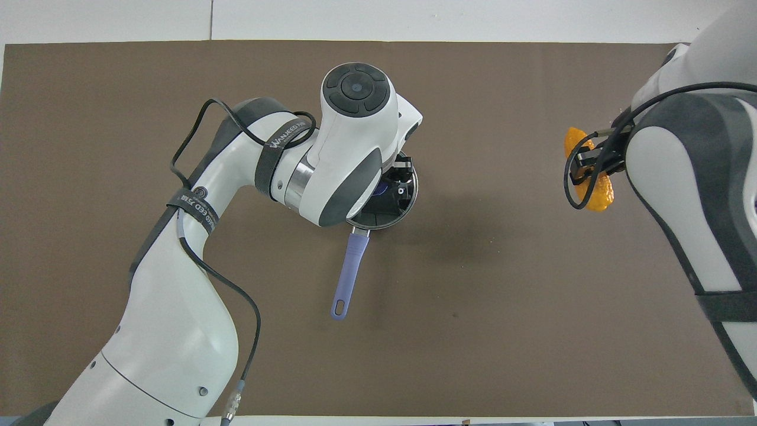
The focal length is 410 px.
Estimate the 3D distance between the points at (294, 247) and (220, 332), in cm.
48.2
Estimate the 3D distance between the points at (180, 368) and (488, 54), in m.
0.83
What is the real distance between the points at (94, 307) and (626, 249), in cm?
110.6
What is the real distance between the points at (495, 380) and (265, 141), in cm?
66.8
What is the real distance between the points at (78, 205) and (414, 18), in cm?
83.6
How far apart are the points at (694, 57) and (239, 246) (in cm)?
78.1
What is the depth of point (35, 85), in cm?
89.1
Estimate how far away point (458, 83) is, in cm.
88.3
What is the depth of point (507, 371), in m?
0.82
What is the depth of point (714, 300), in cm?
30.4
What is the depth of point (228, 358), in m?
0.37
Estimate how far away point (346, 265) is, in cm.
75.2
